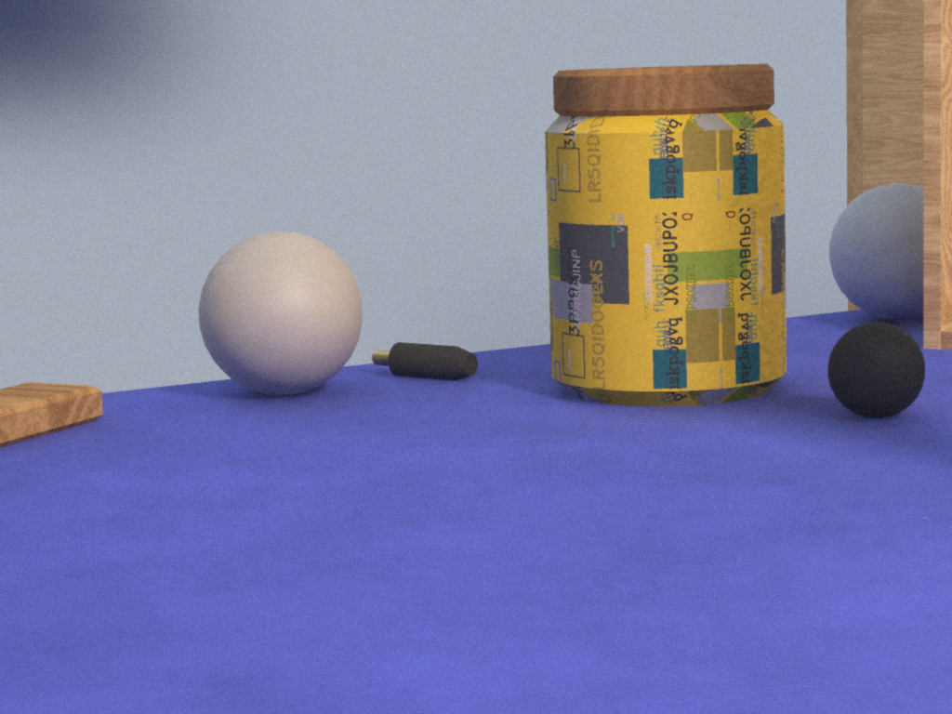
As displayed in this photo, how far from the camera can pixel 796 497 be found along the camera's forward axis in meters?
0.519

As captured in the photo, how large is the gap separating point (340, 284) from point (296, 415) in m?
0.051

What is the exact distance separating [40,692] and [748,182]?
13.47 inches

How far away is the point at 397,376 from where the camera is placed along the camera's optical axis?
29.11 inches

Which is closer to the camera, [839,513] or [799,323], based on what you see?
[839,513]

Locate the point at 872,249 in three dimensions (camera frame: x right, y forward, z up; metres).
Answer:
(0.161, 0.823, 0.044)

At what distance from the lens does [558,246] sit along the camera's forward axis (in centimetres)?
67.0

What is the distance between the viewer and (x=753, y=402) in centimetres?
66.2

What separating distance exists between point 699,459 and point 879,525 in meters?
0.093

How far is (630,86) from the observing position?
64.3 cm

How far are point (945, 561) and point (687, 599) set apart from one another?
0.065 meters

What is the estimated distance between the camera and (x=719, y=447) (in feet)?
1.928

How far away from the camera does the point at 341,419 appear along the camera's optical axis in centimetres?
65.4

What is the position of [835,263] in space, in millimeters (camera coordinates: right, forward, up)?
(149, 841, 39)

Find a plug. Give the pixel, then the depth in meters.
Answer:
(428, 361), 0.724 meters

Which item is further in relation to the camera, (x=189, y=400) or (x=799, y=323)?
(x=799, y=323)

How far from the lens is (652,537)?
481mm

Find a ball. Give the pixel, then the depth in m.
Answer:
(876, 370), 0.610 m

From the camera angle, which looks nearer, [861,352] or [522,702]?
[522,702]
